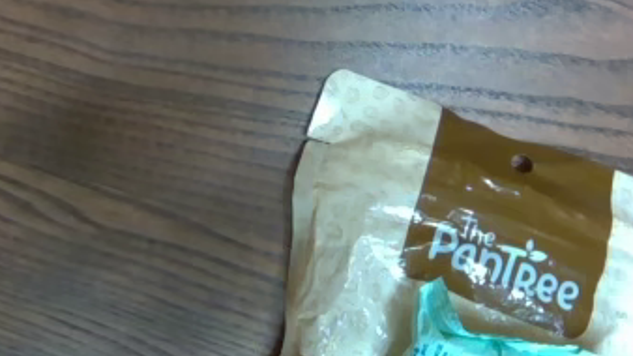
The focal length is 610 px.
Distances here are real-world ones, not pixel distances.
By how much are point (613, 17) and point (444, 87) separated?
0.064 m

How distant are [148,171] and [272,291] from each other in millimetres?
67

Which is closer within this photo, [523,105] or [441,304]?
[441,304]

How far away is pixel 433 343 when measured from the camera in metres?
0.192

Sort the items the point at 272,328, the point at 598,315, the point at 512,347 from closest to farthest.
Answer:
1. the point at 512,347
2. the point at 598,315
3. the point at 272,328

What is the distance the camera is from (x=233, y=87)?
0.735 ft

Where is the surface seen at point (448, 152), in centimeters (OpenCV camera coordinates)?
(4.6, -0.9, 22.2)

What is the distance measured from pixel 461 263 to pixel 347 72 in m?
0.079

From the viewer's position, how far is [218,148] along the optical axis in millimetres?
227

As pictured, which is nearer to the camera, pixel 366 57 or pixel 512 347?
pixel 512 347

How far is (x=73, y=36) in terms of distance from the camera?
0.709 ft

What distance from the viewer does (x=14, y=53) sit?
0.215 meters

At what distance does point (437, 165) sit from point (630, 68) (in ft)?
0.270

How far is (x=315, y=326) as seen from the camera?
0.697ft

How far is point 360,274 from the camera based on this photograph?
0.692 ft

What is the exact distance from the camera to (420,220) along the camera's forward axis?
21.3cm

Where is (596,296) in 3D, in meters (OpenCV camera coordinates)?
(0.096, 0.041, 0.219)

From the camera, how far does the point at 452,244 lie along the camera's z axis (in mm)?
213

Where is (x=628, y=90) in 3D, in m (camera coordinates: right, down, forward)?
(0.114, -0.032, 0.237)

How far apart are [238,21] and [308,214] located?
7.4cm

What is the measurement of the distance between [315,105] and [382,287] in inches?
2.77

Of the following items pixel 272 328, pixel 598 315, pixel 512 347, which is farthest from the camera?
pixel 272 328
